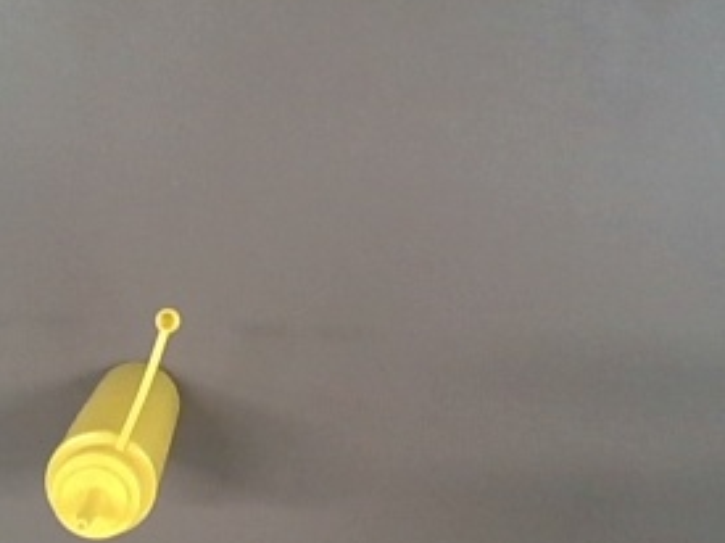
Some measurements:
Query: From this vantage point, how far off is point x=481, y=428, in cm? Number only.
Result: 58.3
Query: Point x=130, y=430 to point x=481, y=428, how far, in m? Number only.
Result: 0.230
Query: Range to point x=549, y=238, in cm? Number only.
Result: 57.2
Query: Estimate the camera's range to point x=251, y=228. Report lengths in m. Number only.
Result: 0.553
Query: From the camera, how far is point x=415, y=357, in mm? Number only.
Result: 573
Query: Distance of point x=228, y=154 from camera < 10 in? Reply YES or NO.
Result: NO.
